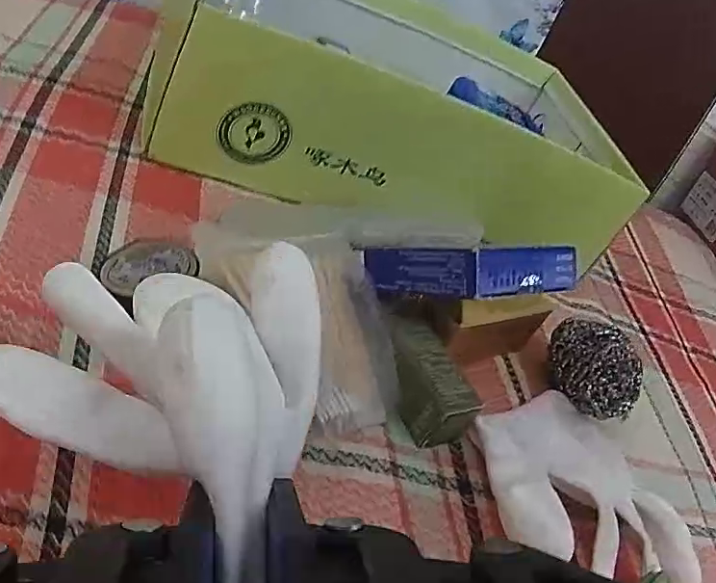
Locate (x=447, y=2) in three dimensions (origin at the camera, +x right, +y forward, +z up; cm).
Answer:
(7.9, 54.6, 23.3)

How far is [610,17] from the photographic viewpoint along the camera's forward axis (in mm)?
576

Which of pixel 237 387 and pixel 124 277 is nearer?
pixel 237 387

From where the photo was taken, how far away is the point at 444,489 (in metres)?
0.269

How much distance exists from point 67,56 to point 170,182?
0.123 meters

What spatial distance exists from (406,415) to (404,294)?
0.049 meters

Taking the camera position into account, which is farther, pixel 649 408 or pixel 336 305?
pixel 649 408

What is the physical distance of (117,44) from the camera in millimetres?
418

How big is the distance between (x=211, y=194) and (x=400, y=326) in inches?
4.65

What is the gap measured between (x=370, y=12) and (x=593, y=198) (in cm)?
19.2

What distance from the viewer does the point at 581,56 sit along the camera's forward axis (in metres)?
0.596

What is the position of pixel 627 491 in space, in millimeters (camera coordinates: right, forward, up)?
(124, 297, -87)

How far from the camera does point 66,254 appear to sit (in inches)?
10.49

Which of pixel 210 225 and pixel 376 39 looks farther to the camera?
pixel 376 39

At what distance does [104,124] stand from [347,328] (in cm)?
17.6

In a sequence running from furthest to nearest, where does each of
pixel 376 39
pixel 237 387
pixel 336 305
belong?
pixel 376 39
pixel 336 305
pixel 237 387

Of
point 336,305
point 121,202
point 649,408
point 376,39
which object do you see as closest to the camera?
point 336,305

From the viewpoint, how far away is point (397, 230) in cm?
36.0

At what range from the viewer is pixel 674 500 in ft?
1.126

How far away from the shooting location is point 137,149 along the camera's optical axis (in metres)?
0.343

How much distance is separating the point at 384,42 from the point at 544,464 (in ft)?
1.024

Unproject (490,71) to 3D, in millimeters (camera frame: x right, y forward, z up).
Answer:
(100, 500, 159)

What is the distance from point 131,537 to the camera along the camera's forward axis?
9.4 centimetres
